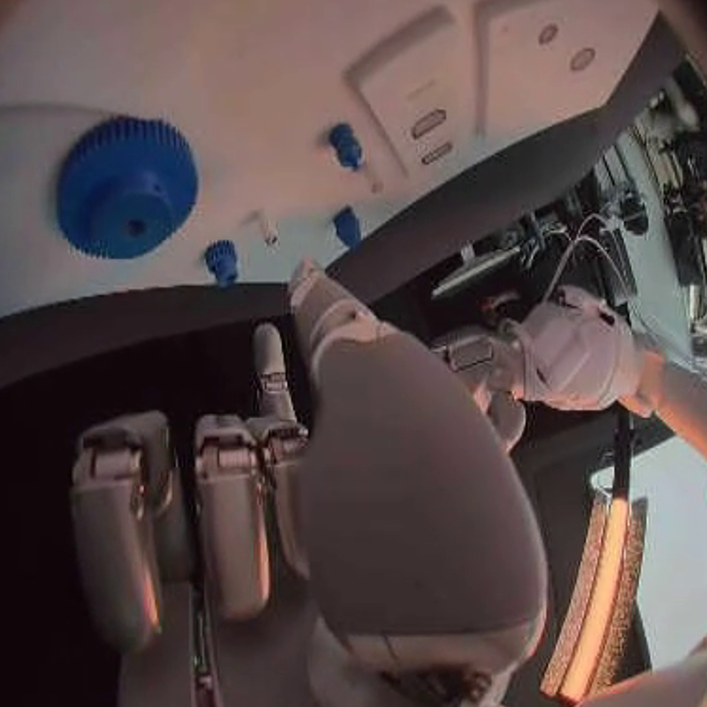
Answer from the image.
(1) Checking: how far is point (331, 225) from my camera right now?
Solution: Point (331, 225) sits about 9.2 in away.
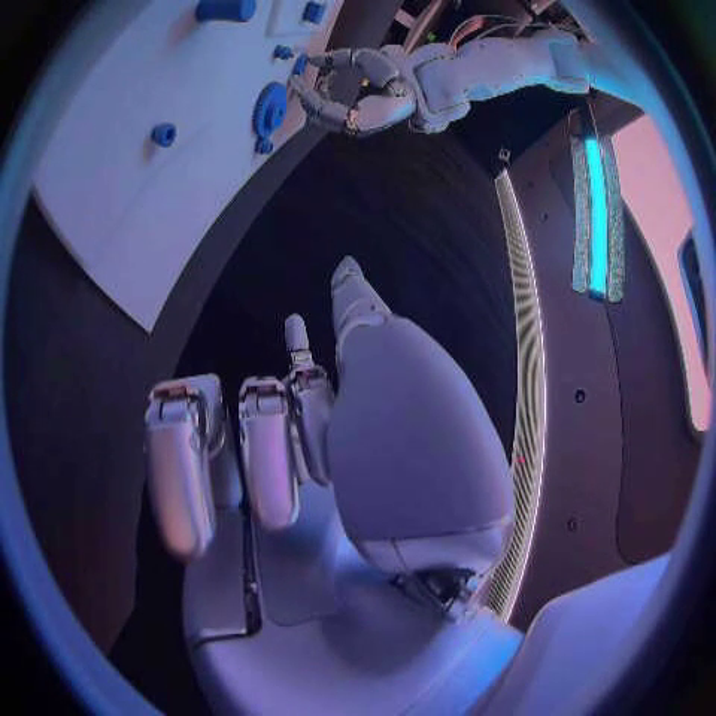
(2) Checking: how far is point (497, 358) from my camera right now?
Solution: Point (497, 358) sits about 45.4 in away.
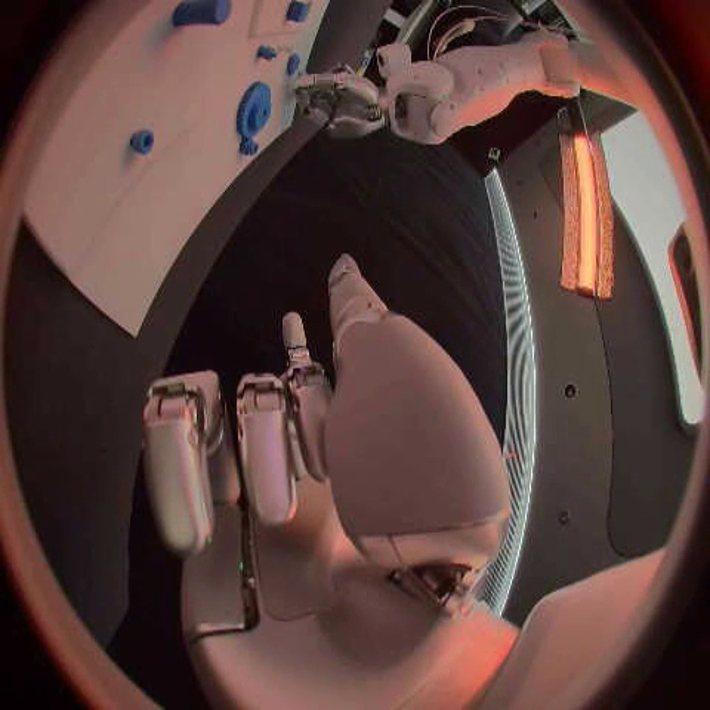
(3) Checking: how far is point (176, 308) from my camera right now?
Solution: Point (176, 308) sits about 9.0 in away.
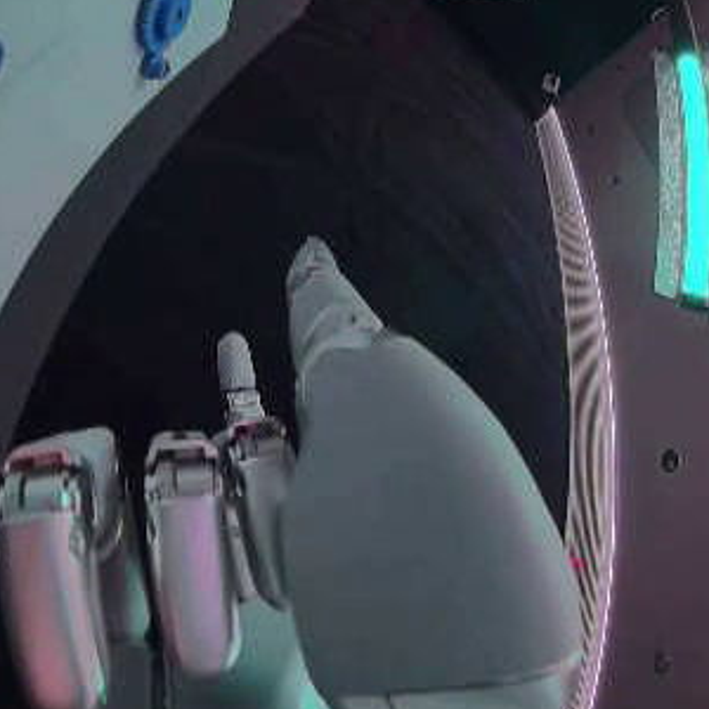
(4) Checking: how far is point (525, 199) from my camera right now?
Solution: Point (525, 199) sits about 68.1 in away.
